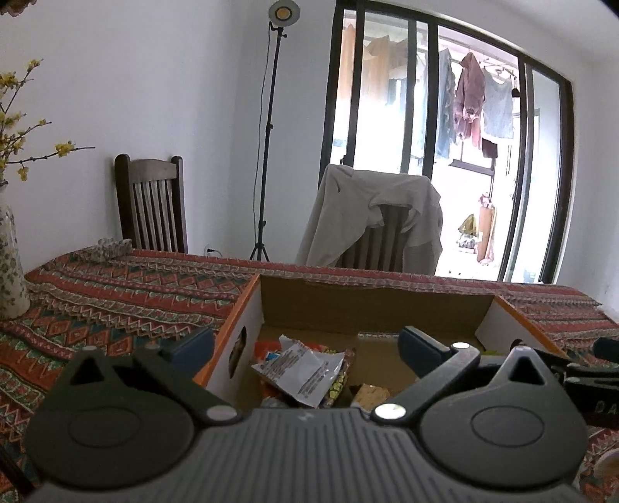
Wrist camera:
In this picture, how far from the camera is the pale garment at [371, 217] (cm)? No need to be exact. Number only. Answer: 111
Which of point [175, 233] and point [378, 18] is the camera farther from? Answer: point [378, 18]
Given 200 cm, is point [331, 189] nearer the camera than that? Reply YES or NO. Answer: YES.
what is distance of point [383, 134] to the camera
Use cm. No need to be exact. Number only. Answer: 190
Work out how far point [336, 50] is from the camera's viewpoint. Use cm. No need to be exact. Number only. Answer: 164
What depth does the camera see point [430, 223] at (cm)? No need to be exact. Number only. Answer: 107
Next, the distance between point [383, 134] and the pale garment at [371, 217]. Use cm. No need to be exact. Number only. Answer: 111
